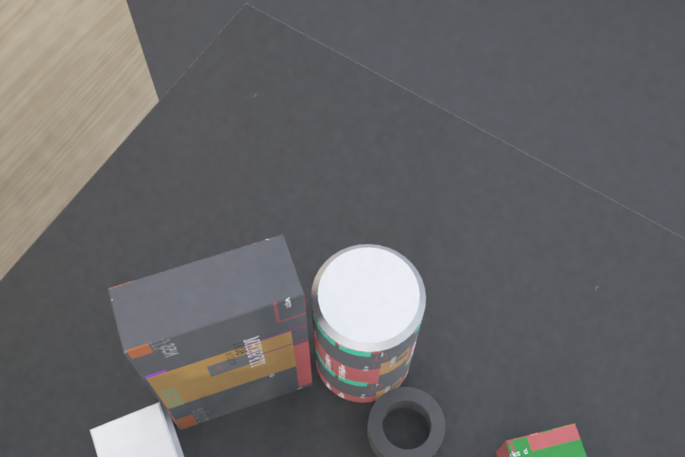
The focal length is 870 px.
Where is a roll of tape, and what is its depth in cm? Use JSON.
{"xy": [414, 403], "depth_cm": 57.7}
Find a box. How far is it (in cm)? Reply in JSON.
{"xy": [217, 331], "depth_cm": 44.6}
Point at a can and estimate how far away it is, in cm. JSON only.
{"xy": [366, 320], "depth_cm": 49.0}
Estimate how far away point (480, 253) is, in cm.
64.2
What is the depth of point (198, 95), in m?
0.699
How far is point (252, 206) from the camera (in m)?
0.657
